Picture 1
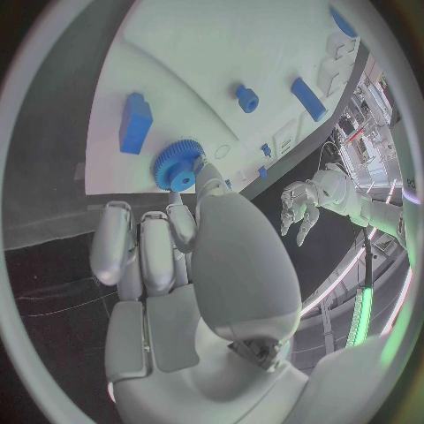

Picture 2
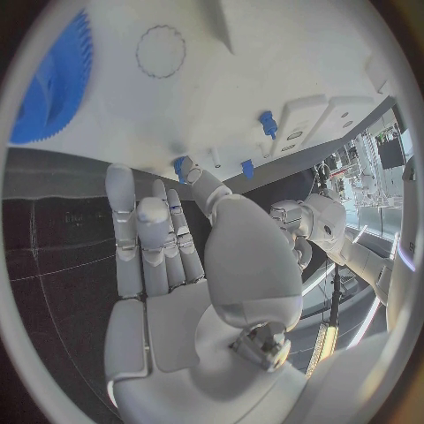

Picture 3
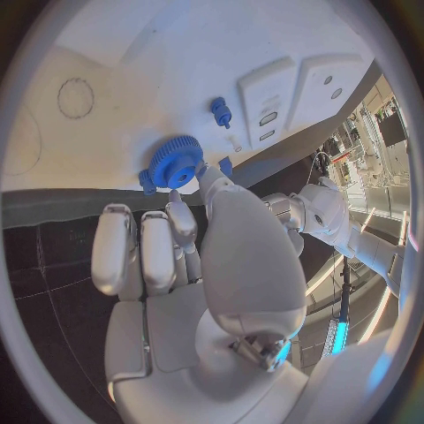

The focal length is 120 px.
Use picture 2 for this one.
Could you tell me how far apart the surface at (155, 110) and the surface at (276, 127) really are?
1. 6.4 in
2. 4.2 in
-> 2
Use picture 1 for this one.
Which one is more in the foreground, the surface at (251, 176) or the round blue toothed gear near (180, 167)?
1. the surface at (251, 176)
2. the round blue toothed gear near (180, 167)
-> 2
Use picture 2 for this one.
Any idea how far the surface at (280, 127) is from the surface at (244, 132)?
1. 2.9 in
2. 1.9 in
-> 2
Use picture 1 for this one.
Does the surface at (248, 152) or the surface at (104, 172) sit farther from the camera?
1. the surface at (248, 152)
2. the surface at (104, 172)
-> 1
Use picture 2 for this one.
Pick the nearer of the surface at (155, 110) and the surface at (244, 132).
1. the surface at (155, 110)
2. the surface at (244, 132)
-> 1
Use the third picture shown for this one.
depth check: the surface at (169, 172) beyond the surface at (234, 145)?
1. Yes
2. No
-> 2
